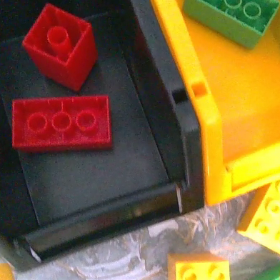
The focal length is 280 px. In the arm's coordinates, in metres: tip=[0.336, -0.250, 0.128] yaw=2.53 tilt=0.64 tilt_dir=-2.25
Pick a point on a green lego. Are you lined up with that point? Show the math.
Green lego: pixel (234, 16)
Going straight down, the gripper lands at: (137, 250)
Error right in the image ≈ 0.072 m
Error up in the image ≈ 0.171 m
Image right, in the arm's axes = (cos(yaw), sin(yaw)) = (cos(2.53), sin(2.53)) = (-0.819, 0.574)
Image up, in the arm's axes = (-sin(yaw), cos(yaw)) = (-0.574, -0.819)
Move = error right × image right + error up × image up = 0.072 × (-0.819, 0.574) + 0.171 × (-0.574, -0.819) = (-0.157, -0.099) m
Target = tip + move = (0.336, -0.250) + (-0.157, -0.099) = (0.179, -0.349) m
Distance to move = √((-0.157)² + (-0.099)²) = 0.186 m
Lined up (within 0.02 m)? 0.186 ≥ 0.02, so no
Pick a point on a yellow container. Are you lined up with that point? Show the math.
Yellow container: pixel (209, 143)
Going straight down, the gripper lands at: (137, 250)
Error right in the image ≈ 0.034 m
Error up in the image ≈ 0.057 m
Image right, in the arm's axes = (cos(yaw), sin(yaw)) = (cos(2.53), sin(2.53)) = (-0.819, 0.574)
Image up, in the arm's axes = (-sin(yaw), cos(yaw)) = (-0.574, -0.819)
Move = error right × image right + error up × image up = 0.034 × (-0.819, 0.574) + 0.057 × (-0.574, -0.819) = (-0.061, -0.027) m
Target = tip + move = (0.336, -0.250) + (-0.061, -0.027) = (0.275, -0.277) m
Distance to move = √((-0.061)² + (-0.027)²) = 0.067 m
Lined up (within 0.02 m)? 0.067 ≥ 0.02, so no
